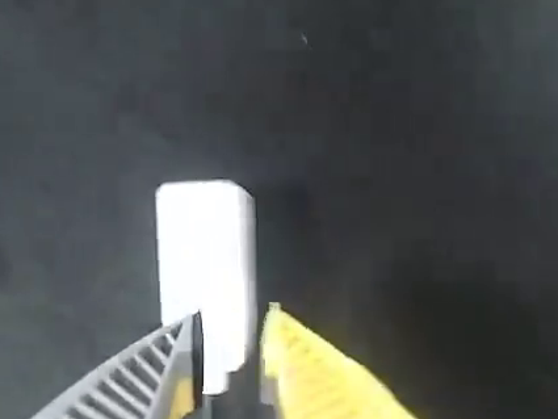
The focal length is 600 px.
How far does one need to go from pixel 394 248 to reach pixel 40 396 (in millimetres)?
113

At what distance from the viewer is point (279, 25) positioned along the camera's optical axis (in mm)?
162

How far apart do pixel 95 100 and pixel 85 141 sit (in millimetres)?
12

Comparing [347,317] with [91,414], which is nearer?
[91,414]

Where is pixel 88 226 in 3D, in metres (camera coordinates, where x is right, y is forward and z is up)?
(-0.055, 0.169, -0.005)

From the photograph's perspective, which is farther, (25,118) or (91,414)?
(25,118)

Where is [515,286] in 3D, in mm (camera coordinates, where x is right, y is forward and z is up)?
(62, 164, -21)

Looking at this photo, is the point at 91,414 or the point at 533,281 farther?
the point at 533,281

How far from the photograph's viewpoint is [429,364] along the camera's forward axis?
16.7 cm

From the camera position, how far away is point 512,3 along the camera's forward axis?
0.159 m

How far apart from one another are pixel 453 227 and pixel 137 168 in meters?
0.088

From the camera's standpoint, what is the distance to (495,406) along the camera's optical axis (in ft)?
0.547

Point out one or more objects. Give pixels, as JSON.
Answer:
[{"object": "white oblong plastic block", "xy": [206, 241]}]

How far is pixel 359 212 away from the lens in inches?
6.47

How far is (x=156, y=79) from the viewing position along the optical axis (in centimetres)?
16.5

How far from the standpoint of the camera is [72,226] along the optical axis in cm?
16.9

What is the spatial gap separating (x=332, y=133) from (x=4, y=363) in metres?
0.118

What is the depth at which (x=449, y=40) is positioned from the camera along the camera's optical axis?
16.0cm
